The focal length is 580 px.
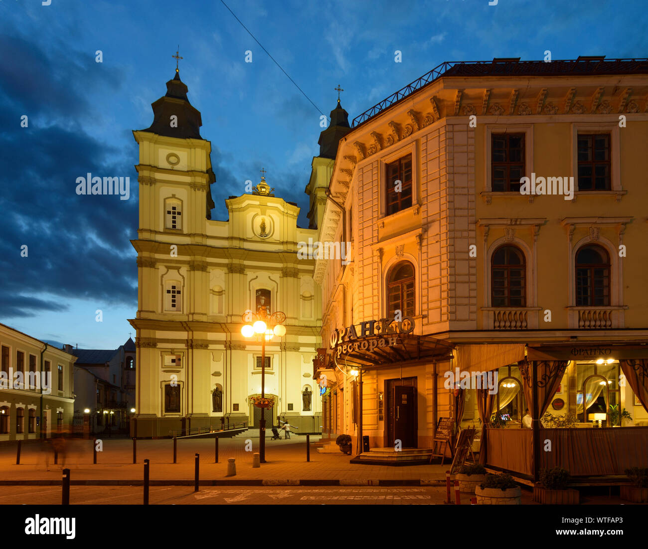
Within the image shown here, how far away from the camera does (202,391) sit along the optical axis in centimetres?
5156

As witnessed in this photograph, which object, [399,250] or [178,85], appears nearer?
[399,250]

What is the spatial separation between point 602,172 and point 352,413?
13735 mm

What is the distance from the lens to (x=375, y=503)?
36.8 ft

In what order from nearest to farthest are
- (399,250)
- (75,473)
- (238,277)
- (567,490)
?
(567,490)
(75,473)
(399,250)
(238,277)

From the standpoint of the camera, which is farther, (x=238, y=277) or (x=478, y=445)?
(x=238, y=277)

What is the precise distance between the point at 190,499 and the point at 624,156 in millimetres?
17372

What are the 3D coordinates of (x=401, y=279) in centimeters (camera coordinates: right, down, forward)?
(287, 18, 2161)

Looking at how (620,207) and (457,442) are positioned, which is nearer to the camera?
(457,442)

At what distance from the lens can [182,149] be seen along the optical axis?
5334 cm

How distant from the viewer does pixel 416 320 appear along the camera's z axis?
20.4m

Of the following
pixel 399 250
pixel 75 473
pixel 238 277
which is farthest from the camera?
pixel 238 277

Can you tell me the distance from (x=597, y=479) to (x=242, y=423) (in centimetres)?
4317

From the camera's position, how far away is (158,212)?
52.0m

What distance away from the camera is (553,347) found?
12172 mm

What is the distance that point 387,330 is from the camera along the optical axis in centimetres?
1831

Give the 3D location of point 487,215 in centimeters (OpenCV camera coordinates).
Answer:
(558, -203, 1995)

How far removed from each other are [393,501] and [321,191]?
4810cm

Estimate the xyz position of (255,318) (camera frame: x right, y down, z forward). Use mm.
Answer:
(-2975, 1925, 25328)

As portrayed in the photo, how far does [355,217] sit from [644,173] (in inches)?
414

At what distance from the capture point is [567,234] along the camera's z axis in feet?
64.4

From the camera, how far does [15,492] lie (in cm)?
1422

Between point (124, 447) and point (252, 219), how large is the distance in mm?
28882
